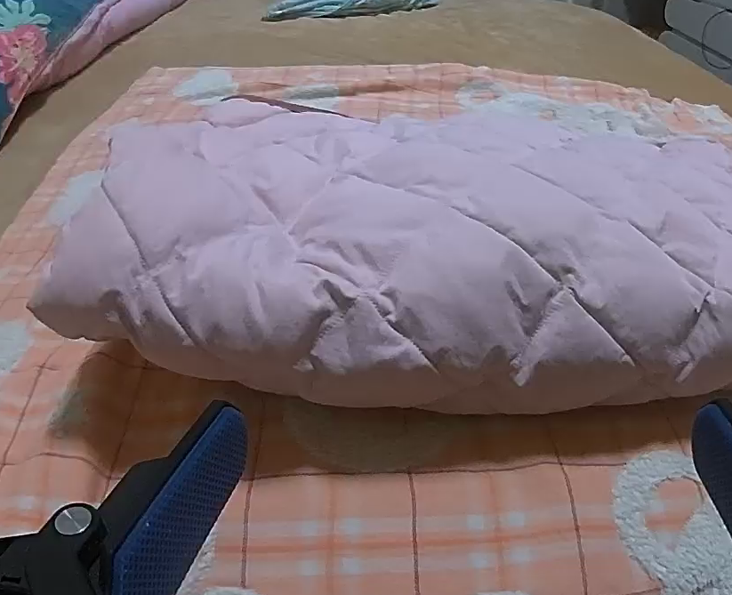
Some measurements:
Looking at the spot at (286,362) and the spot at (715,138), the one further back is the spot at (715,138).
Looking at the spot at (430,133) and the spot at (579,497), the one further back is the spot at (430,133).
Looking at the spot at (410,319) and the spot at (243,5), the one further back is the spot at (243,5).
